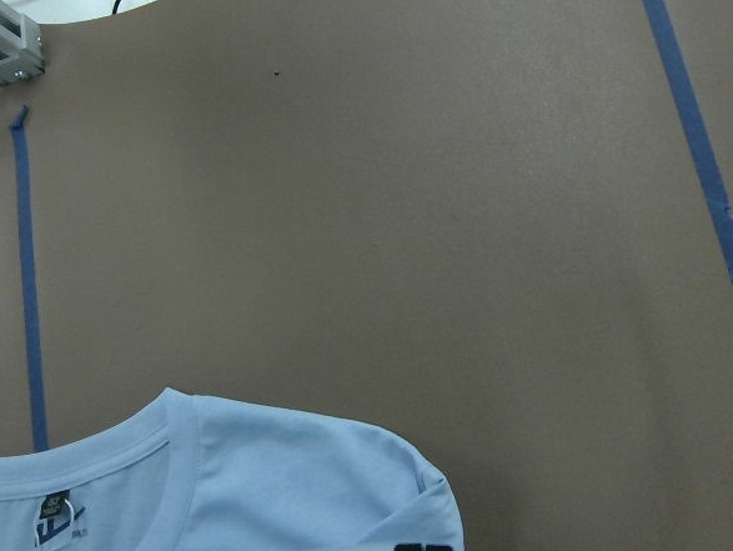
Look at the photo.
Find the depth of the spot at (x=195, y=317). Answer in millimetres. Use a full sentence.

The range from the camera to the spot at (x=195, y=317) is 341 millimetres.

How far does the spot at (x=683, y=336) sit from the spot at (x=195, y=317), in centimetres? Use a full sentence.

The vector from the spot at (x=195, y=317) to the spot at (x=683, y=336) has a length of 26.2 centimetres.

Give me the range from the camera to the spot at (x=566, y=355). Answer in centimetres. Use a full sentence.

The distance between the lens and the spot at (x=566, y=355) is 29.0 centimetres.

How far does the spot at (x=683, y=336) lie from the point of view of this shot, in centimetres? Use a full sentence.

Looking through the camera, the spot at (x=683, y=336) is about 27.8 centimetres away.

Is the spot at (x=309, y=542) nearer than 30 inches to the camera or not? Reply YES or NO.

YES

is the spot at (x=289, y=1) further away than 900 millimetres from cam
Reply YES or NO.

NO

